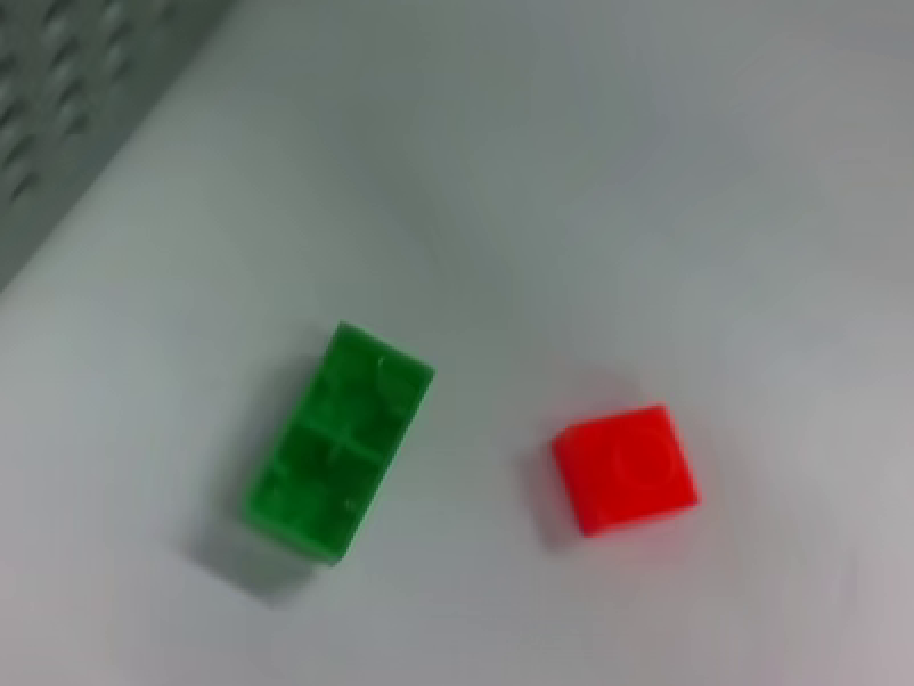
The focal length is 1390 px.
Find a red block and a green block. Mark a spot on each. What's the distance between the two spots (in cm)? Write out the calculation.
Red block: pixel (625, 472), depth ≈ 20.2 cm
Green block: pixel (311, 495), depth ≈ 19.7 cm
Offset across the image ≈ 4.6 cm
Depth offset = 20.2 - 19.7 = 0.5 cm
Straight-line distance = √(offset across the image² + depth offset²) = √(4.6² + 0.5²) = 4.6 cm
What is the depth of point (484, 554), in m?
0.203
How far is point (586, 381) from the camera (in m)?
0.212
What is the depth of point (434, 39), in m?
0.229
